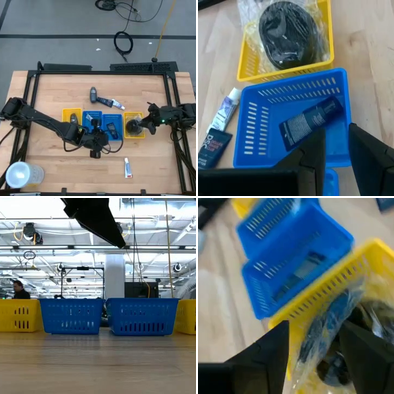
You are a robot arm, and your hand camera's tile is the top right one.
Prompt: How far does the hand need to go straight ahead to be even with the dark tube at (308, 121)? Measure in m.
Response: It's 0.122 m.

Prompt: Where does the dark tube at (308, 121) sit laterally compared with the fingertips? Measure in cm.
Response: Something like 2.4 cm left.

